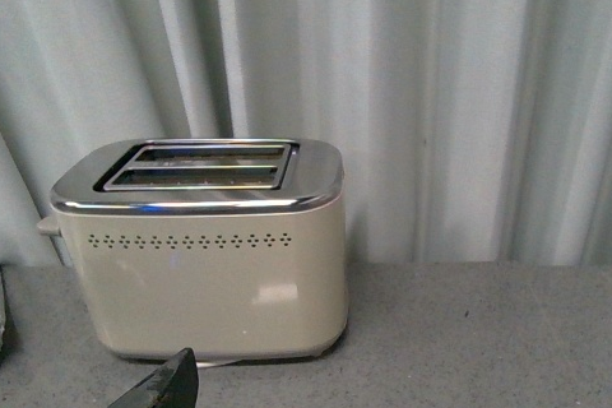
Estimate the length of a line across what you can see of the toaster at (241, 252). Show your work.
Real span ≈ 23.6 cm
Edge pixels: (70, 252), (344, 252)
Apparent span = 344 - 70 = 274 px
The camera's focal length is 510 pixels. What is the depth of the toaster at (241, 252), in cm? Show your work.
Distance from the camera = focal length * real span / apparent span = 510 * 23.6 / 274 = 43.9 cm
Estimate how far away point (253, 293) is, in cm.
44.5
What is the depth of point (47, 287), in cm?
62.6
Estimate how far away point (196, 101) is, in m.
0.56
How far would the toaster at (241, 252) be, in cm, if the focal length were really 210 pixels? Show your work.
Distance from the camera = focal length * real span / apparent span = 210 * 23.6 / 274 = 18.1 cm
